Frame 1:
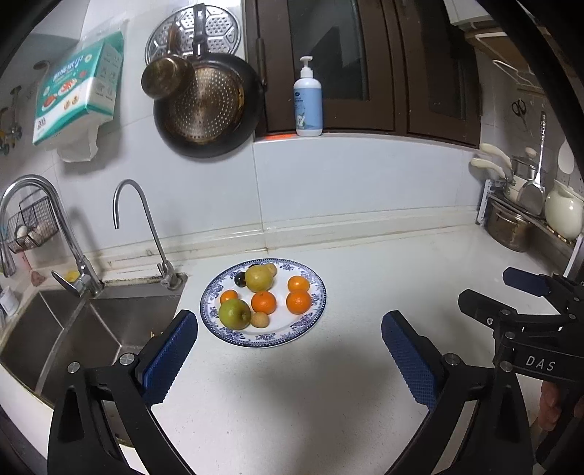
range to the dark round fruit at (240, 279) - 40 centimeters.
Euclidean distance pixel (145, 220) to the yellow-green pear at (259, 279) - 34 centimeters.
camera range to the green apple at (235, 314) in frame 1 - 31 centimeters.
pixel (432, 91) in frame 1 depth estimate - 43 centimeters.
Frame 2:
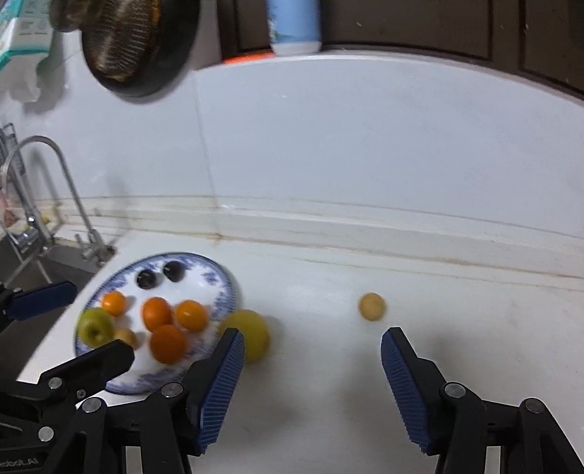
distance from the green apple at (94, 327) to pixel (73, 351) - 7 centimeters.
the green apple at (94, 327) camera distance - 26 centimeters.
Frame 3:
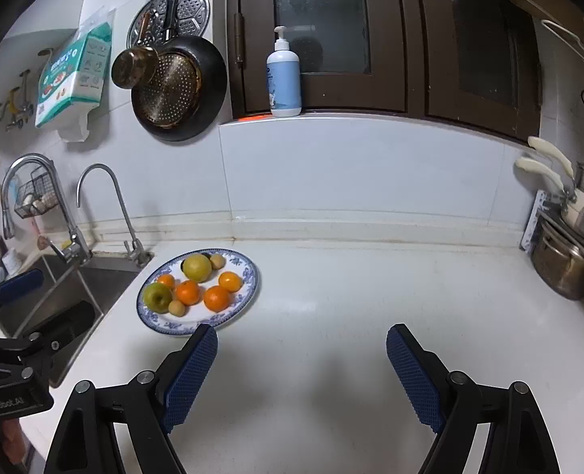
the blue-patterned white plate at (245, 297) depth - 35 centimeters.
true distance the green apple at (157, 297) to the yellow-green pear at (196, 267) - 8 centimeters.
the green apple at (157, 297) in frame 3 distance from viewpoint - 33 centimeters.
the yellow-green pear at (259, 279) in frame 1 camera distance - 38 centimeters.
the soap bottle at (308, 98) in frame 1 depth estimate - 38 centimeters.
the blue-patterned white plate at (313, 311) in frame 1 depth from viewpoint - 34 centimeters.
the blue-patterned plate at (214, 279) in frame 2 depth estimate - 35 centimeters.
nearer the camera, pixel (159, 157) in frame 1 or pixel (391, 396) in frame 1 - Pixel (391, 396) in frame 1.
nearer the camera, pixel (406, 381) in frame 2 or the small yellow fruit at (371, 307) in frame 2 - Pixel (406, 381) in frame 2.
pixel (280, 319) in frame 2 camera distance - 30 centimeters.
